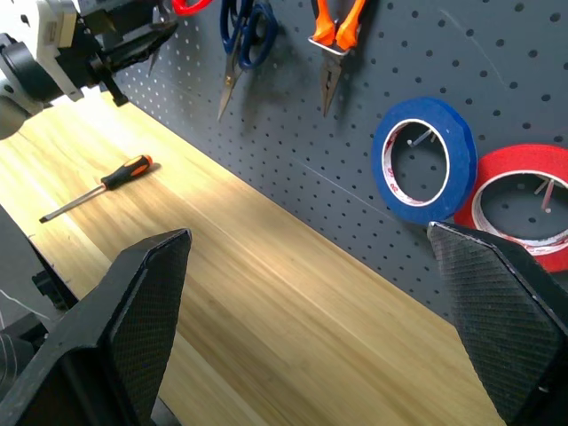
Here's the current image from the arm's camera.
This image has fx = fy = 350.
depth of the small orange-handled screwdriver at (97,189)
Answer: Looks like 531 millimeters.
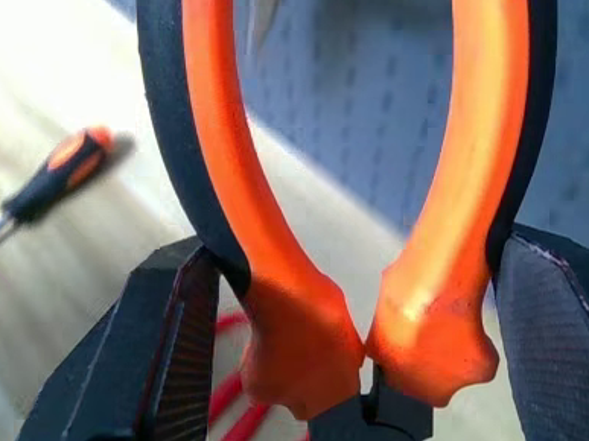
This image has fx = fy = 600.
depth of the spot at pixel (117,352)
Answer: Looks like 69 millimeters.
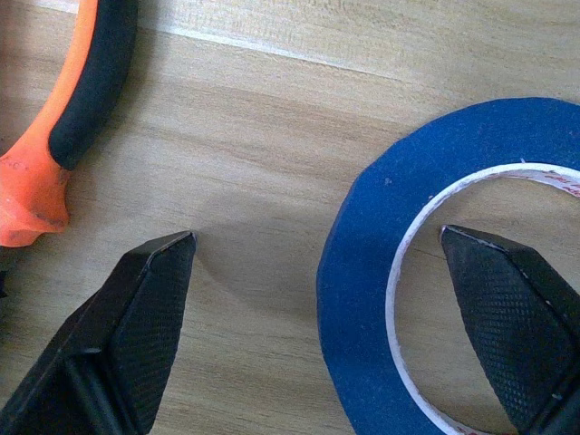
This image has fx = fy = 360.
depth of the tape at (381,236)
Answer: Looks like 96 millimeters.
